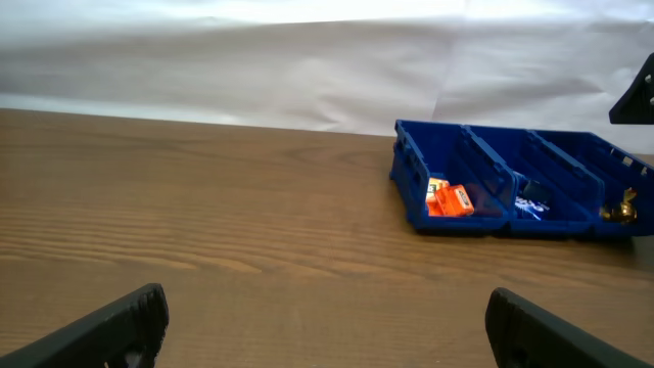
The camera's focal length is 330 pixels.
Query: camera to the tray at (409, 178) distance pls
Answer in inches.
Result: about 16.1 inches
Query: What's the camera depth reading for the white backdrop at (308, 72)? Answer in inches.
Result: about 22.3 inches
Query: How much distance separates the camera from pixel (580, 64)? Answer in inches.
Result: about 21.5 inches
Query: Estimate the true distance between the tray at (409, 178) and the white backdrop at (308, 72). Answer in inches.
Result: about 10.8 inches
